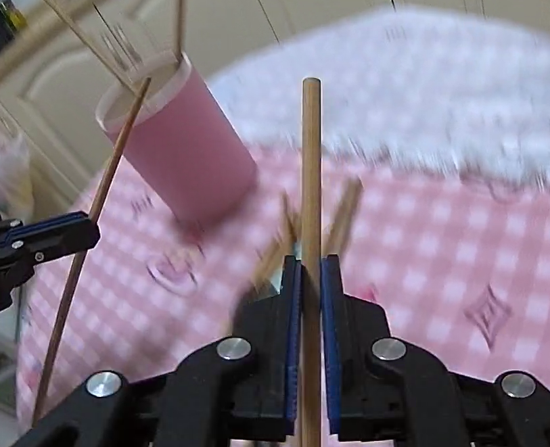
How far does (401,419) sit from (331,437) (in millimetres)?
148

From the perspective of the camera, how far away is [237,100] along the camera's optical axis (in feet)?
1.35

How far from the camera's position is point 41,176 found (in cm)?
126.8

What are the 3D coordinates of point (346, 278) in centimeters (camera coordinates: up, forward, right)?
(-3.3, 24.9, 4.2)

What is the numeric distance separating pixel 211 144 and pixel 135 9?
98.7 cm

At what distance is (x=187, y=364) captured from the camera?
0.08 metres

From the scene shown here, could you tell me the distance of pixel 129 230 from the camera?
0.36m

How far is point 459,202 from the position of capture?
0.24m

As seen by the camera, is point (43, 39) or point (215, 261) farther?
point (43, 39)

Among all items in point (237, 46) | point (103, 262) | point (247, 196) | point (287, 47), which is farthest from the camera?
point (237, 46)

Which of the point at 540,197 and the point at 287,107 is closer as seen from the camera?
the point at 540,197

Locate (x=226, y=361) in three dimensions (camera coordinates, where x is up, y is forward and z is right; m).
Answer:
(-0.028, 0.081, -0.010)

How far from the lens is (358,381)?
7.8 centimetres

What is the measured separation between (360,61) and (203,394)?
359 mm

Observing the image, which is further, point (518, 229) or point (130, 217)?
point (130, 217)

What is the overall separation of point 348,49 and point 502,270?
276 mm

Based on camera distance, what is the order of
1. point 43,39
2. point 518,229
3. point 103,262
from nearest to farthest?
point 518,229, point 103,262, point 43,39

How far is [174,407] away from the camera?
6.9 centimetres

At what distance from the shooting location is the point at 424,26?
1.173 feet

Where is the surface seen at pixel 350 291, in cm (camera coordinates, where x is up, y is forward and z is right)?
(-4.0, 24.2, 4.4)

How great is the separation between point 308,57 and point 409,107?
0.15 metres

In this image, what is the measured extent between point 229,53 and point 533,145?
3.748 ft

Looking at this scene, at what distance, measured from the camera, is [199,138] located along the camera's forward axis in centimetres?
28.0
